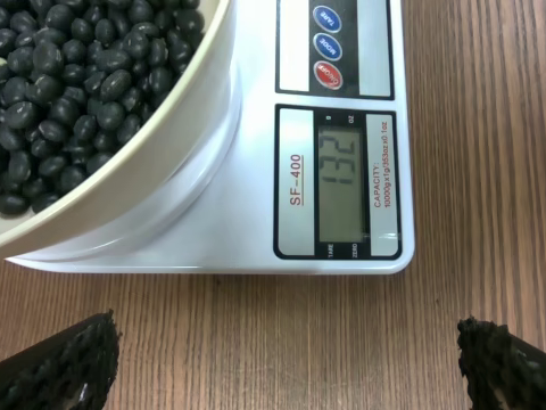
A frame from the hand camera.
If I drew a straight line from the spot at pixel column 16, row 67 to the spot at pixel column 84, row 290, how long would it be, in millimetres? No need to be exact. 98
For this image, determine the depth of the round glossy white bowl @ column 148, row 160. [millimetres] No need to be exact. 84
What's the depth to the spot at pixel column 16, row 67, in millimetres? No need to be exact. 130
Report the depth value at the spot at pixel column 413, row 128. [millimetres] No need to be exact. 182
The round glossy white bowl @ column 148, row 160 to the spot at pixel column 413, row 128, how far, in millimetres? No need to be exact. 142
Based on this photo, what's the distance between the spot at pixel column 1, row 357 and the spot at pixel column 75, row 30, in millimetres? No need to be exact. 145
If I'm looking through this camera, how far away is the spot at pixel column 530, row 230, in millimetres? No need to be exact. 170
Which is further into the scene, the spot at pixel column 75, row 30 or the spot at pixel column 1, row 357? spot at pixel column 1, row 357
